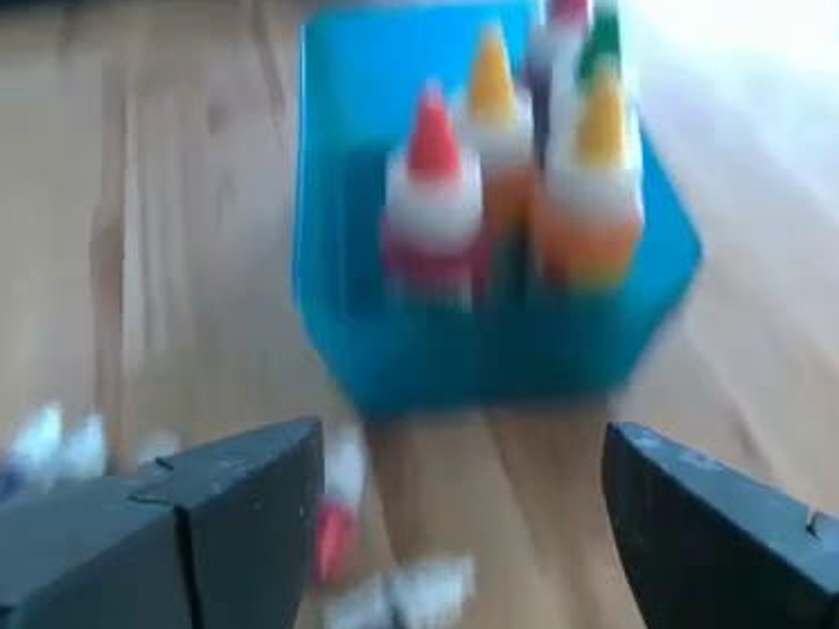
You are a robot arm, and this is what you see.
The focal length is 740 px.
What is the forward (approach-axis) distance from the jaw tips to the small bottle at pixel (431, 224)?
1. 0.349 metres 2. 0.187 metres 3. 0.100 metres

3.

Measure the sideways offset of the small bottle at pixel (431, 224) from the jaws.

Left by 0.003 metres

by how far is the small bottle at pixel (431, 224) above or below the gripper axis in the wrist cam image

Up by 0.011 metres

